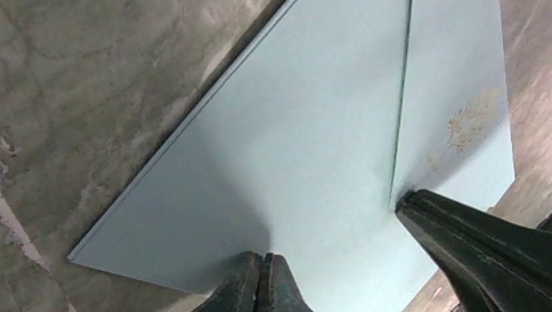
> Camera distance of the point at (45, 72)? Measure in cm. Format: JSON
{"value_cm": 8.0}
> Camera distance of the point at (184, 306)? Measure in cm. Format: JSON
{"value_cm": 14.1}
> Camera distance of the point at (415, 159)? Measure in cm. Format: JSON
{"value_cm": 18.6}
